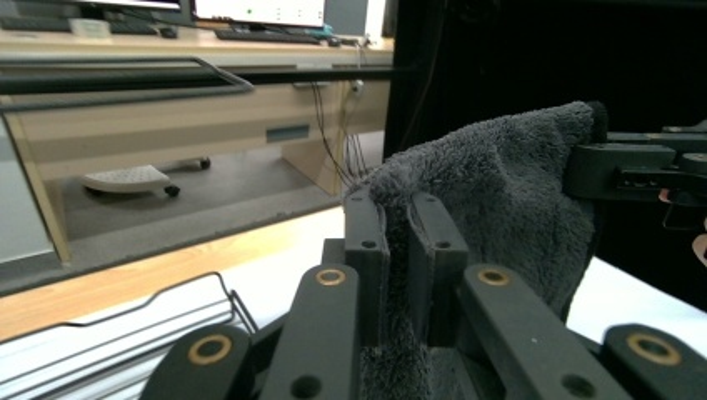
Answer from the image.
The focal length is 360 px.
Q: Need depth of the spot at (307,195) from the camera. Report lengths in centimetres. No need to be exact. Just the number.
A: 190
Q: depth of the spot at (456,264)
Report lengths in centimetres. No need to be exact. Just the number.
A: 8
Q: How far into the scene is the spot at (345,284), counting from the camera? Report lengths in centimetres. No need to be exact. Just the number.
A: 7
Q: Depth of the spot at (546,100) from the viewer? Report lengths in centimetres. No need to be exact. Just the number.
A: 132
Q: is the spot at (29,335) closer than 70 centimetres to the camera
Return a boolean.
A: True
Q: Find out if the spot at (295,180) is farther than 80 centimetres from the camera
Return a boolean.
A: True
